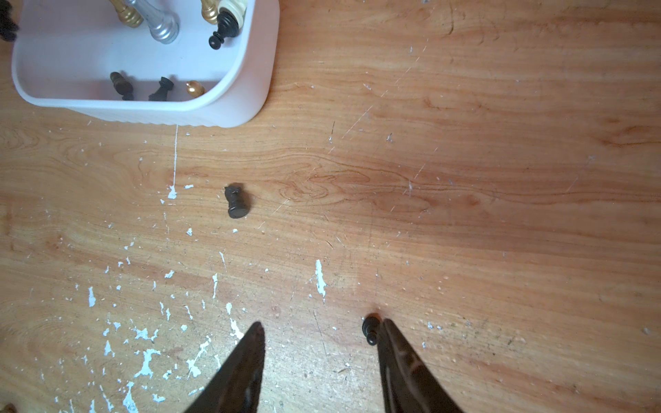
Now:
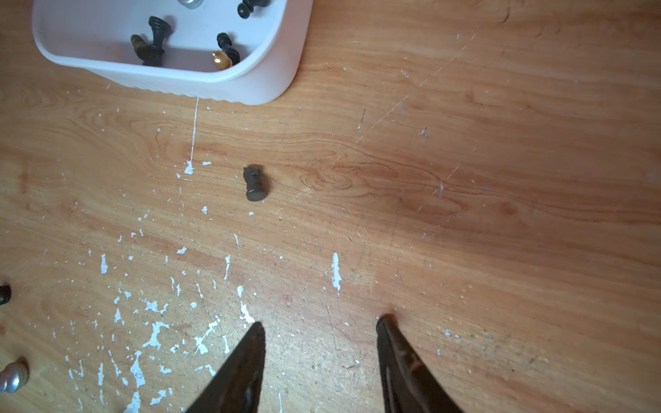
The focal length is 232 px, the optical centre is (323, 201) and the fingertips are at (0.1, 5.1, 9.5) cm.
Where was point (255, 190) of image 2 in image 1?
[236, 207]
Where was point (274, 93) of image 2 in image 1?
[248, 115]
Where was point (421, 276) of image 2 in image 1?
[400, 273]
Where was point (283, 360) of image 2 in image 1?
[276, 372]
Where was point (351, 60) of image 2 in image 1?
[318, 78]
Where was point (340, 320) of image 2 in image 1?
[328, 325]
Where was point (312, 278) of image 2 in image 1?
[298, 287]
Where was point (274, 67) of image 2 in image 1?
[245, 91]
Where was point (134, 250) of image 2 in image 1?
[122, 279]
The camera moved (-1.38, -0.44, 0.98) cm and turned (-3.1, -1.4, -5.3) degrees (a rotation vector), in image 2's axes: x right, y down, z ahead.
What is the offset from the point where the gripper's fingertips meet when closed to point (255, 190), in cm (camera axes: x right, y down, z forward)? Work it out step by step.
In image 1: (236, 207)
Lens distortion: small
With the camera's turn undone = (236, 207) rotated by (3.1, 1.4, 5.3) degrees = (243, 187)
Shift in x = 243 - 255 = -12 px
Pixels from centre = 243 - 323 = -80 px
Depth = (focal length × move right - pixels from centre × move ahead) / shift = (232 × (-1.38) - (-80) × 0.98) / (-12) = (-320.16 - (-78.4)) / (-12) = -241.76 / (-12) = 20.1 cm
Right of the camera = (x - centre x) × depth / focal length = (255 - 323) × 20.1 / 232 = -5.9 cm
Down from the camera = (y - centre y) × depth / focal length = (190 - 201) × 20.1 / 232 = -1.0 cm
From the fingertips = (right, down, depth) - fingertips = (-5.9, -1.0, 20.1) - (0.1, 5.1, 9.5) = (-6.0, -6.1, 10.6) cm
Would closing now pinch that exact spot? no
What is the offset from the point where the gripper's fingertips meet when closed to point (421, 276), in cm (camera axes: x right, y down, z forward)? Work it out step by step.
In image 1: (400, 273)
Lens distortion: small
With the camera's turn undone = (400, 273) rotated by (3.1, 1.4, 5.3) degrees = (399, 267)
Shift in x = 399 - 421 = -22 px
Pixels from centre = 399 - 323 = 76 px
Depth = (focal length × move right - pixels from centre × move ahead) / shift = (232 × (-1.38) - 76 × 0.98) / (-22) = (-320.16 - 74.48) / (-22) = -394.64 / (-22) = 17.9 cm
Right of the camera ≈ 7.6 cm
Down from the camera ≈ 5.4 cm
From the fingertips = (right, down, depth) - fingertips = (7.6, 5.4, 17.9) - (0.1, 5.1, 9.5) = (7.5, 0.3, 8.4) cm
Would closing now pinch that exact spot? no
